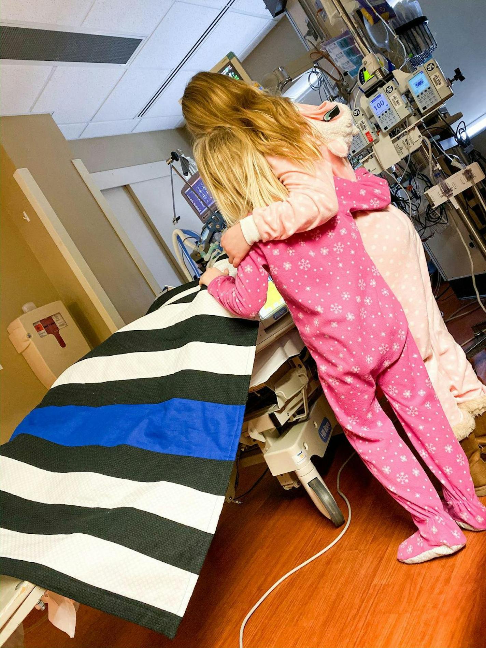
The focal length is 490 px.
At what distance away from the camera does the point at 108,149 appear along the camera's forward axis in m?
5.16

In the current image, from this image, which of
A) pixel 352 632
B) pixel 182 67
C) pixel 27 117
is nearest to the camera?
pixel 352 632

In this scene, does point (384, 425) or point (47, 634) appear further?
point (47, 634)

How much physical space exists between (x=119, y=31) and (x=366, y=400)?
11.4 ft

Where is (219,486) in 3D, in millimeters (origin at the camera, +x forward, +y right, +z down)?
(1170, -55, 387)

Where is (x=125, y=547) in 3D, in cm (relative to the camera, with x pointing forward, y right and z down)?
(108, -26, 49)

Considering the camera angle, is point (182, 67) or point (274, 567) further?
point (182, 67)

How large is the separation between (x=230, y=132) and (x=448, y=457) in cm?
101

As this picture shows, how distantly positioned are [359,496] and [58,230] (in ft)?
8.06

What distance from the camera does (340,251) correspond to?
1.26 m

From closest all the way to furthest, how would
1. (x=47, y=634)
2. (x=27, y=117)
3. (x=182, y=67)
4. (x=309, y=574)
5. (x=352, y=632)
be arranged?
(x=352, y=632) < (x=309, y=574) < (x=47, y=634) < (x=27, y=117) < (x=182, y=67)

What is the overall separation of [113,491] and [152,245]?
181 inches

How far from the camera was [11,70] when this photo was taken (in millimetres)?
3215

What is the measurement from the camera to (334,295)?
48.6 inches

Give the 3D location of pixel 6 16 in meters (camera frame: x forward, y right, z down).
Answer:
(2.79, -1.34, -1.75)

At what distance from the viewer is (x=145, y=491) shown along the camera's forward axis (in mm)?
1201

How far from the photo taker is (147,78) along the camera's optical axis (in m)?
4.44

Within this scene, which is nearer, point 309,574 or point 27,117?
point 309,574

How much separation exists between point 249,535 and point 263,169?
138 centimetres

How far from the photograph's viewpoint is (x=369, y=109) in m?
2.44

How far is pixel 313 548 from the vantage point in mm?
1623

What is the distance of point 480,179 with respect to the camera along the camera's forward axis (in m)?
2.26

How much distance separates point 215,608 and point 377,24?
2868 millimetres
